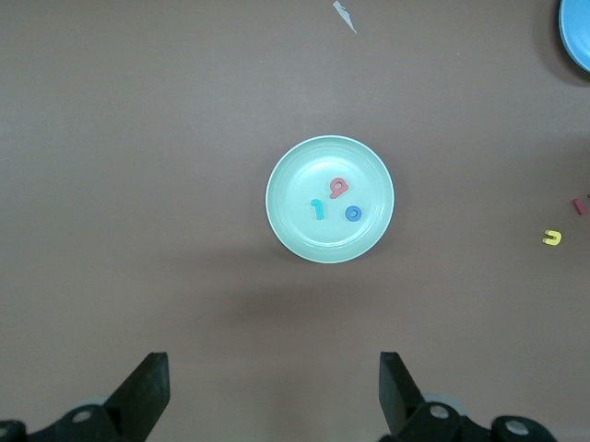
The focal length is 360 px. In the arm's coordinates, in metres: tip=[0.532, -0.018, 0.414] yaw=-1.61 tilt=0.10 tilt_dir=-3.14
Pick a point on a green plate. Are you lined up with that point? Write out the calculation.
Green plate: at (330, 197)
Going straight down, the gripper lands at: (290, 215)
Gap right in the image ≈ 0.064 m
Gap up in the image ≈ 0.027 m
Image right, in the arm's axes = (cos(yaw), sin(yaw)) = (cos(-1.61), sin(-1.61)) = (-0.039, -0.999)
Image up, in the arm's axes = (-sin(yaw), cos(yaw)) = (0.999, -0.039)
Move = gap right × image right + gap up × image up = 0.064 × (-0.039, -0.999) + 0.027 × (0.999, -0.039) = (0.024, -0.065) m
New position = tip + move = (0.532, -0.018) + (0.024, -0.065) = (0.556, -0.083) m
Length of the move = √(0.024² + (-0.065)²) = 0.069 m
Lined up (within 0.02 m)? 0.069 ≥ 0.02, so no
